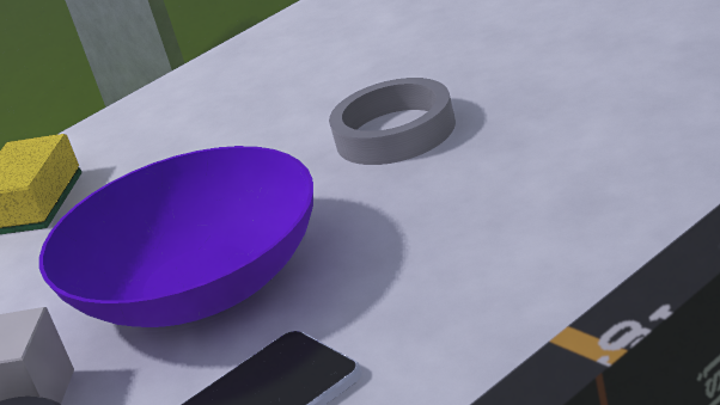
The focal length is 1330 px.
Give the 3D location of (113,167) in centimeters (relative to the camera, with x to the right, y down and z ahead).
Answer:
(-21.0, -2.9, 112.9)

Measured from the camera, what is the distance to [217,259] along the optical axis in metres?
0.947

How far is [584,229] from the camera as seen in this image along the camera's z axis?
0.874 meters

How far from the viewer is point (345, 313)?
857mm

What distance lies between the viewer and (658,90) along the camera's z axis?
1014 millimetres

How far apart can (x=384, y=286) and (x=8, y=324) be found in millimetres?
242

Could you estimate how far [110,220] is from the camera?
3.203ft

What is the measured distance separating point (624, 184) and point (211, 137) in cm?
38.2

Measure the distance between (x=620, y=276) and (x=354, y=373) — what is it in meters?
0.175

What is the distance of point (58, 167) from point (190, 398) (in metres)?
0.355

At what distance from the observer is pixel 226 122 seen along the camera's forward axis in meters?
1.152

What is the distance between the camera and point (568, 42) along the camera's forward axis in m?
1.124

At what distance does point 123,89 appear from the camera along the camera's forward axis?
2.841 metres

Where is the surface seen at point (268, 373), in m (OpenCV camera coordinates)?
(-0.056, 0.104, 0.807)
